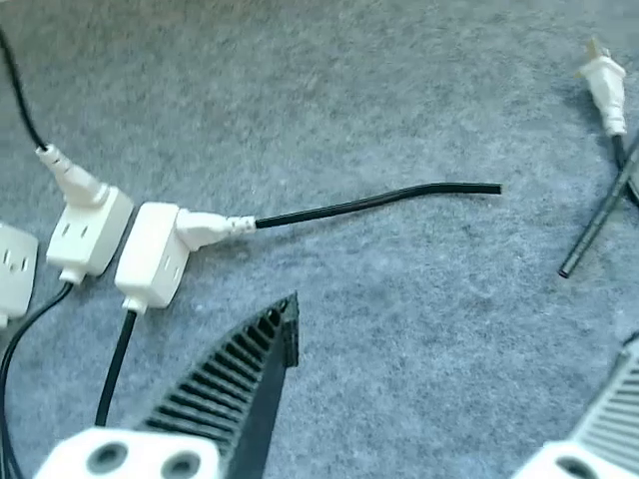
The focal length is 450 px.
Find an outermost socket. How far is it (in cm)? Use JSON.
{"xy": [12, 263], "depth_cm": 24.4}
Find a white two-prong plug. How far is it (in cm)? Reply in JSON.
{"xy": [211, 228], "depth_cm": 23.2}
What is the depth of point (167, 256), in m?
0.227
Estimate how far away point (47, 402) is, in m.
0.228
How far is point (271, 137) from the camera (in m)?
0.272
